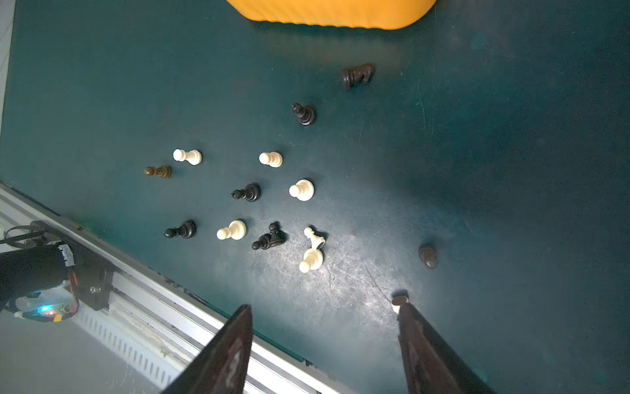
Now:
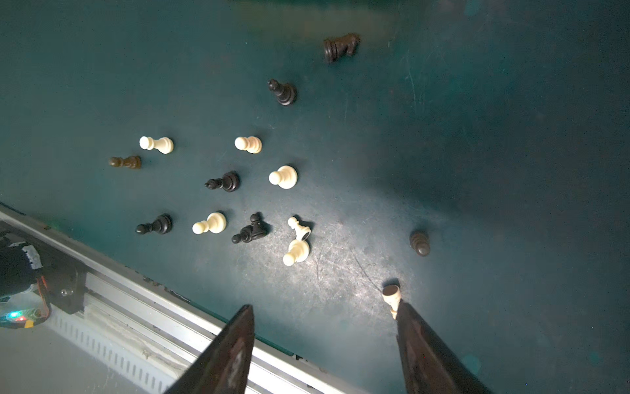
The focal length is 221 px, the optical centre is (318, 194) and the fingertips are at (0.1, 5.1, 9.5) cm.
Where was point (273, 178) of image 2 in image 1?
[293, 191]
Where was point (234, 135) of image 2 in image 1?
[258, 151]
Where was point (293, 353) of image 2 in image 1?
[304, 358]
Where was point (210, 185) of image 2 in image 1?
[235, 195]
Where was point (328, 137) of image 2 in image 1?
[344, 155]
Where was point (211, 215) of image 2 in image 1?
[233, 223]
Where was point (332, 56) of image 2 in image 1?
[349, 83]
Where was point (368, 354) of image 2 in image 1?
[376, 363]
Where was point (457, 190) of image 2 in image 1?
[463, 208]
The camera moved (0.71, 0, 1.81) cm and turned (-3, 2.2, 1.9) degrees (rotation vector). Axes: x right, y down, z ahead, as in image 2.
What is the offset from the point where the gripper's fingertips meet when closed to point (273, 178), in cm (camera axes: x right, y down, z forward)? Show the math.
Same point in image 1: (293, 191)
Lens distortion: small, but non-square pixels can throw off triangulation
Depth by eye ≈ 20.0 cm
Right of the camera ≈ -4.0 cm
Down from the camera ≈ -1.3 cm
From the fingertips = (right, down, depth) - fingertips = (-4.0, -1.3, 20.0) - (0.1, 5.1, 9.5) = (-4.1, -6.4, 10.5) cm
Is that point where the fingertips would close? no
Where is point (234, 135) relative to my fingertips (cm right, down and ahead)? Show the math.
Same point in image 1: (258, 151)
Lens distortion: small, but non-square pixels can throw off triangulation
Depth by eye ≈ 24.0 cm
Right of the camera ≈ -9.1 cm
Down from the camera ≈ -5.9 cm
From the fingertips = (right, down, depth) - fingertips = (-9.1, -5.9, 24.0) - (0.1, 5.1, 9.5) = (-9.2, -11.0, 14.5) cm
Is that point where the fingertips would close? no
